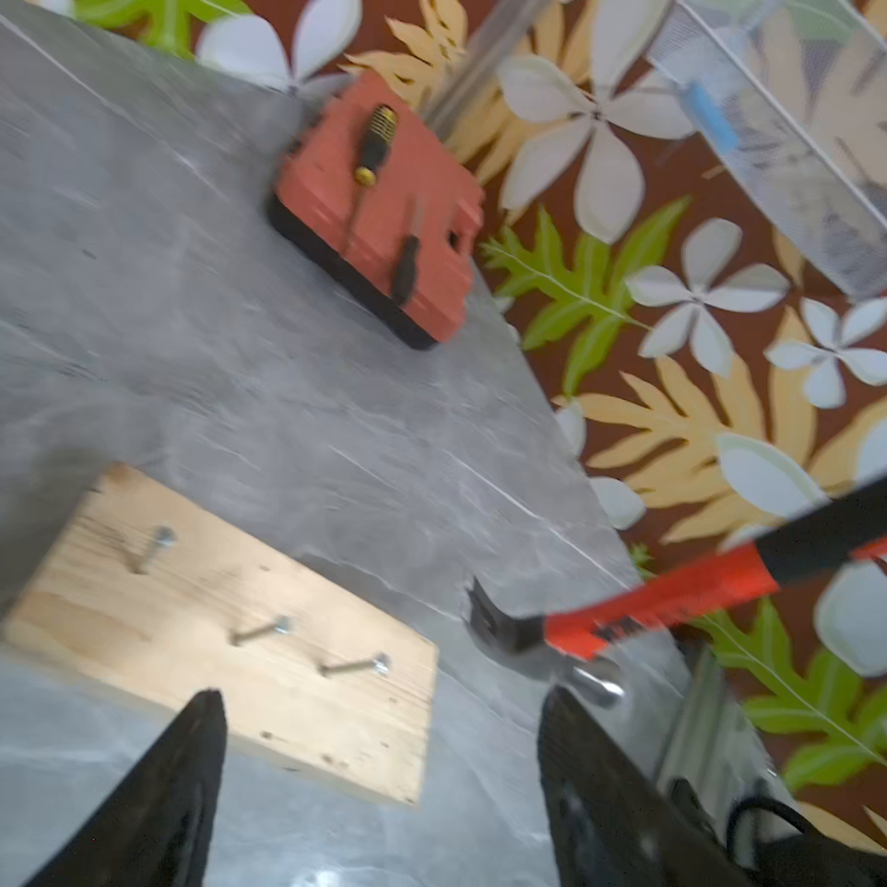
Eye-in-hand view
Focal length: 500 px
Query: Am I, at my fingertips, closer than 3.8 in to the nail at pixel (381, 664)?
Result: No.
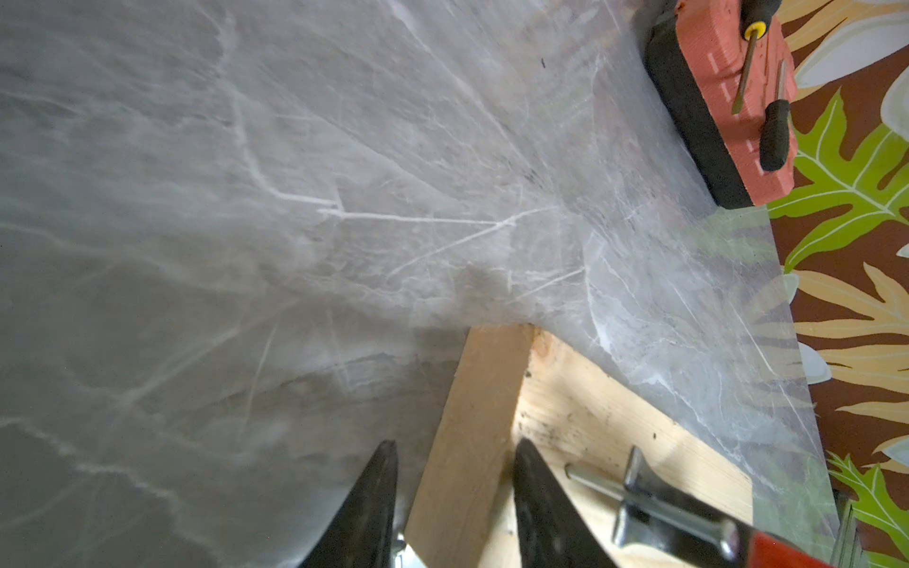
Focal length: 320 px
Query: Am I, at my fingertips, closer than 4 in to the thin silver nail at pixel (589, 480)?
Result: Yes.
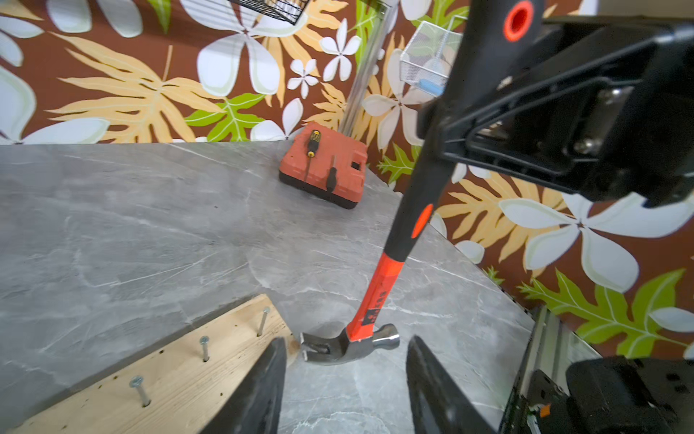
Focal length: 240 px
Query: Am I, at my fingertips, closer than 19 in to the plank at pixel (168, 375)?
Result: Yes.
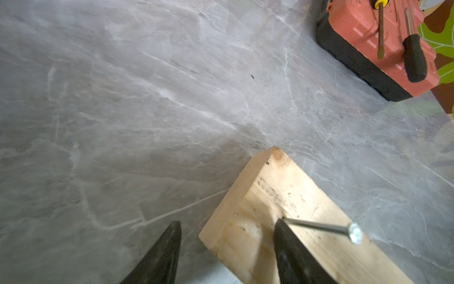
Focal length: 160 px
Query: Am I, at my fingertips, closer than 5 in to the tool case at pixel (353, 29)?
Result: No.
